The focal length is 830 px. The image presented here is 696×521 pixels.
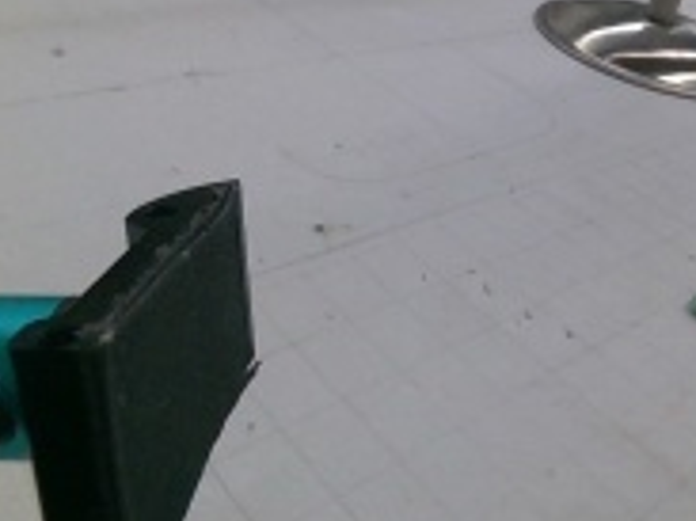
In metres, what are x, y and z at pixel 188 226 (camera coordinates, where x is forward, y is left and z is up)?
(0.088, 0.016, 0.004)

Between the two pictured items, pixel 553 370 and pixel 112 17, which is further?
pixel 112 17

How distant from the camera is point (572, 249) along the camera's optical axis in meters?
0.291

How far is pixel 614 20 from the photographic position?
1.569 ft

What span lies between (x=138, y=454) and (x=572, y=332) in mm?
200

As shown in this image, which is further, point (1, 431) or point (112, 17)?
point (112, 17)

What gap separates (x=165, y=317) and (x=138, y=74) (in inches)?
11.50

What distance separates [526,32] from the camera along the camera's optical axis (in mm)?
475

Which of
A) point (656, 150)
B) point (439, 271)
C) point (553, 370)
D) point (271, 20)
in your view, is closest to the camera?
point (553, 370)

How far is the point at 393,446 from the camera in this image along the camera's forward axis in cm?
20.7

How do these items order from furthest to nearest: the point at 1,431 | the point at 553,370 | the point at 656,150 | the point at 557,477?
the point at 656,150, the point at 553,370, the point at 557,477, the point at 1,431

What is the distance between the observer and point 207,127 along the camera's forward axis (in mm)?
322

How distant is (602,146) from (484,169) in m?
0.073

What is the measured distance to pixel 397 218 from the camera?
0.291 metres

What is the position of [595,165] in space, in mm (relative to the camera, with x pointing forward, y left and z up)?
(348, -108, 41)

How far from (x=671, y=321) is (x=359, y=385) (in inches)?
4.46

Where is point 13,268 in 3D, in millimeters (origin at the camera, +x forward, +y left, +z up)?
(242, 91, -1)

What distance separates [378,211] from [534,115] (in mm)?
125

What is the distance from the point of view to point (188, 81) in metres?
0.351

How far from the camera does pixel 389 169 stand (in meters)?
0.318

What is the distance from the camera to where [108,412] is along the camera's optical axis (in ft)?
0.230

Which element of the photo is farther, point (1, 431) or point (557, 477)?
point (557, 477)

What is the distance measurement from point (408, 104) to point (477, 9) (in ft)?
0.532
